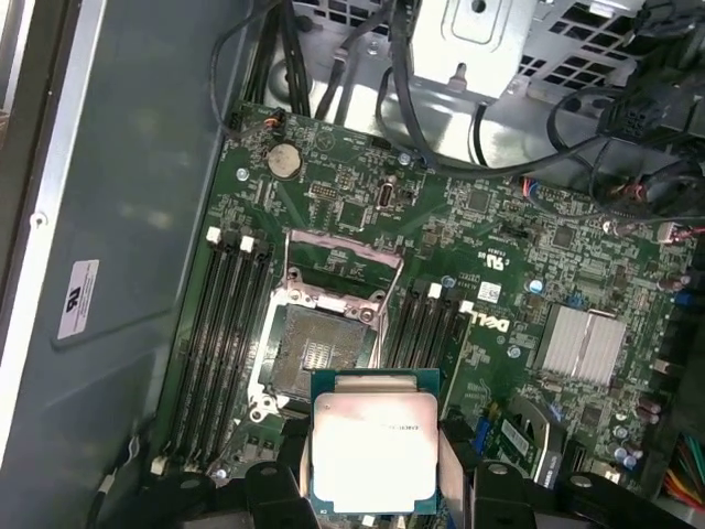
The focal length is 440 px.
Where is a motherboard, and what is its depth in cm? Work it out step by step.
Pixel: (540, 311)
Edges: (187, 284), (668, 392)
Span in pixels = √((668 − 187)² + (392 − 284)²) = 493 px
Real span ≈ 31.6 cm
Distance from the camera = focal length × real span / span in pixels = 440 × 31.6 / 493 = 28.2 cm
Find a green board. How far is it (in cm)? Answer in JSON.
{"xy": [468, 236], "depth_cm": 27.6}
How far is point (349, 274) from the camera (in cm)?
27.7
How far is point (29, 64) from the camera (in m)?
0.12
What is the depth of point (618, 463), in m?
0.28
